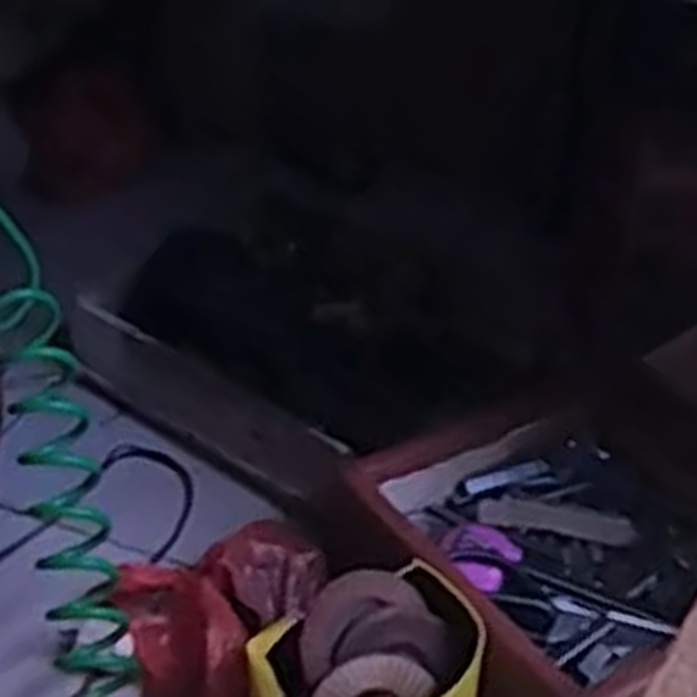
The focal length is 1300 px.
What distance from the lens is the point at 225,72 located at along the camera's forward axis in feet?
4.951

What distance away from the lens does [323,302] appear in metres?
1.207

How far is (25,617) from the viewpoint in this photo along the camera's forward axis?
3.412 ft

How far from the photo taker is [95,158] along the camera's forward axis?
1.417 metres

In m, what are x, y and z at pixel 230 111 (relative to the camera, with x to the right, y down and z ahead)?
(-0.138, -0.273, 1.531)

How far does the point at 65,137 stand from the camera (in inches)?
54.04

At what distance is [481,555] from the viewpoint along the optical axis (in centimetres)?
98.9

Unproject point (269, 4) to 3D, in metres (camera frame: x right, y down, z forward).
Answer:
(-0.091, -0.386, 1.501)

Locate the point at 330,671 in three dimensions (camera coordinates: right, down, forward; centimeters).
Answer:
(-1.2, 21.2, 83.9)

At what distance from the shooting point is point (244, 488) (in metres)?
1.162

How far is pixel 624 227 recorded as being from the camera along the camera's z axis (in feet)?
3.983

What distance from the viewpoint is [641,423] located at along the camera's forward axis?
1.116m
